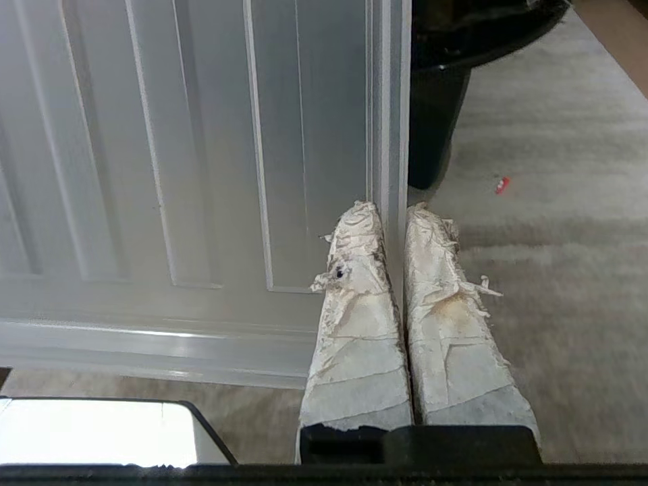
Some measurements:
I want to know how far the spot at (x=457, y=129) is from the camera.
Answer:
Around 1194 millimeters.
What's the depth to the spot at (x=637, y=148)?
Answer:
Around 1080 millimeters.
Distance of the spot at (x=439, y=196) from the lens?
Answer:
Around 1021 millimeters.
How far back from the lens is the spot at (x=642, y=402)?
Answer:
Around 667 millimeters.
how far away is the spot at (x=637, y=148) from the spot at (x=608, y=188)
Answer:
Around 205 millimeters.
Where along the depth axis is the spot at (x=480, y=172), counting from the camera?
Answer:
Around 1067 millimeters.
